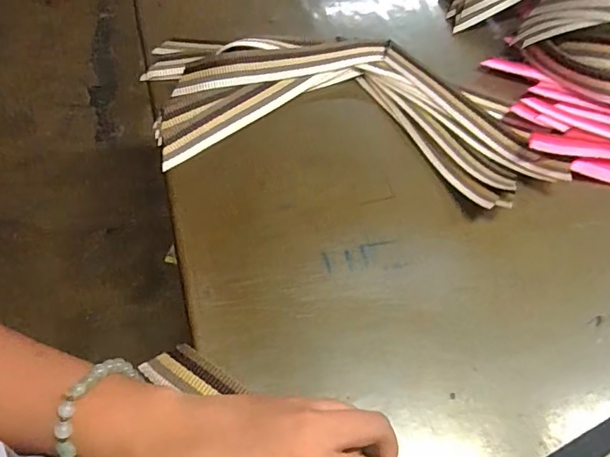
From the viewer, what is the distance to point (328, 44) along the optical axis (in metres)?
0.452

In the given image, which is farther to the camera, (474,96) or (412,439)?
(474,96)

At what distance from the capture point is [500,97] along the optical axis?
0.464 metres

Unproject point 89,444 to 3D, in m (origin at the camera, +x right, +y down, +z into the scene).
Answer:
(-0.107, 0.107, 0.239)

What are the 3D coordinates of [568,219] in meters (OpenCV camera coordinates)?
(0.215, -0.007, 0.395)

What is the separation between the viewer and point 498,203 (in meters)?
0.375

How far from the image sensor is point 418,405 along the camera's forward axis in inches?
12.32

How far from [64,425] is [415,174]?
30.4 cm

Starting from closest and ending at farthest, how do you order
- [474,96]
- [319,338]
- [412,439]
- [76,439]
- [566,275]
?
[76,439] < [412,439] < [319,338] < [566,275] < [474,96]

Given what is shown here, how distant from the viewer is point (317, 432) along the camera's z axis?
0.780ft

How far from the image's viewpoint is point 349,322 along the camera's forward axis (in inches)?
13.29

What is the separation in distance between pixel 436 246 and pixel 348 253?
2.75 inches

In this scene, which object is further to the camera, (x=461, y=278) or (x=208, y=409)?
(x=461, y=278)

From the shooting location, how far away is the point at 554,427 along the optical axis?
1.017 feet

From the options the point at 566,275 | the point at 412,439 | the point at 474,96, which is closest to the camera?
the point at 412,439

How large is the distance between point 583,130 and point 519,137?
0.059 metres

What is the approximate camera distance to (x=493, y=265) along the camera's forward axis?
0.370m

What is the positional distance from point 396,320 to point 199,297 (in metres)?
0.140

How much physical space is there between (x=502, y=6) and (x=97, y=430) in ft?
1.716

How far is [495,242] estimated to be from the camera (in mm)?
381

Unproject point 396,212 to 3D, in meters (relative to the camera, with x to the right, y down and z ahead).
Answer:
(0.074, -0.013, 0.388)

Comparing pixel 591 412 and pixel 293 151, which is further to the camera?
pixel 293 151
